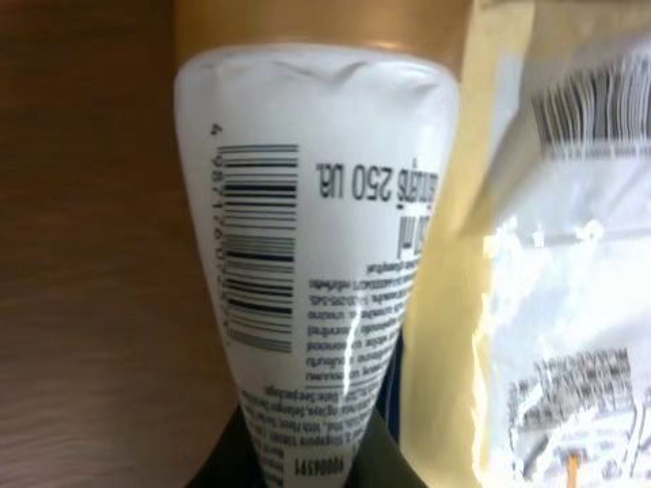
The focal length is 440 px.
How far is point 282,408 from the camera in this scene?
2.56 inches

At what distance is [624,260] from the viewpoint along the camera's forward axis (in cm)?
13.2

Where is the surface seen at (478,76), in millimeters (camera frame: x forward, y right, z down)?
(118, 40, -44)

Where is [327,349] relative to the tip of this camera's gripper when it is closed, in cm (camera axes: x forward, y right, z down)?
(-3.0, 0.4, -1.8)

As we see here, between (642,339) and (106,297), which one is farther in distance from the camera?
(642,339)

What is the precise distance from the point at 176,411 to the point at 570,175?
12.7 cm

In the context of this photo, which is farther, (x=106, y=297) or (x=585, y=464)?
(x=585, y=464)

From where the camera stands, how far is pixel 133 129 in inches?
4.43

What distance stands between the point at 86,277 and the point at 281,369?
74mm

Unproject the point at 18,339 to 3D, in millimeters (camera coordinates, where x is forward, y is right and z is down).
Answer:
(112, -81, 25)

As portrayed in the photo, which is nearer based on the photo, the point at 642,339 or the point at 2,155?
the point at 2,155

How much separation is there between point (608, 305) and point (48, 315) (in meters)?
0.158

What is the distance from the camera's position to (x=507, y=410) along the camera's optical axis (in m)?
0.129

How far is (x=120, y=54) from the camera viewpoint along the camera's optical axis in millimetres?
111

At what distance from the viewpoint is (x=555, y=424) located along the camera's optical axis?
0.433 feet

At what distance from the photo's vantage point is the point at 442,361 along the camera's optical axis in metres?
0.123

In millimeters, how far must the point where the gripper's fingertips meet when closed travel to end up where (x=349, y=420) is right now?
31

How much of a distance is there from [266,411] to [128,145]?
81mm

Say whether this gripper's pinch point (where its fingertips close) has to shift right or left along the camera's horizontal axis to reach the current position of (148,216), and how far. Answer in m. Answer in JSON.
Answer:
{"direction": "left", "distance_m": 0.043}

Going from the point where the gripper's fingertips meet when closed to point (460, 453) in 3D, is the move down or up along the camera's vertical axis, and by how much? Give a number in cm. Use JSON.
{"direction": "down", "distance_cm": 2.6}

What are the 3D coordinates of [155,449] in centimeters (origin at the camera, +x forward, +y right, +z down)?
(11.9, -4.7, 5.6)

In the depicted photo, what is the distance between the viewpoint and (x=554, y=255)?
12.7 centimetres

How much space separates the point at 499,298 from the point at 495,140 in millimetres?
44

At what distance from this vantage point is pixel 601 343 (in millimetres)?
133
